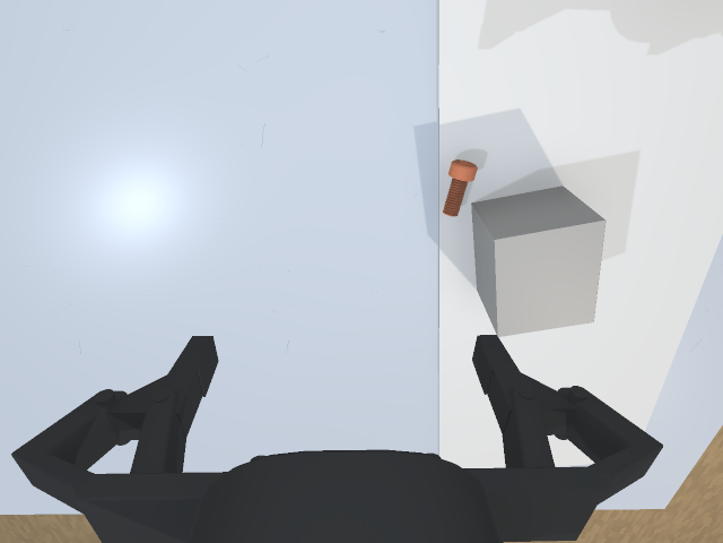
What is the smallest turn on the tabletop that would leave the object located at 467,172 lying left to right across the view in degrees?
81°
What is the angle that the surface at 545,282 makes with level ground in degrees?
0°
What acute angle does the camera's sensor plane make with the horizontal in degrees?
31°
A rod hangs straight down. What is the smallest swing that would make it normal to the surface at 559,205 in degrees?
90°
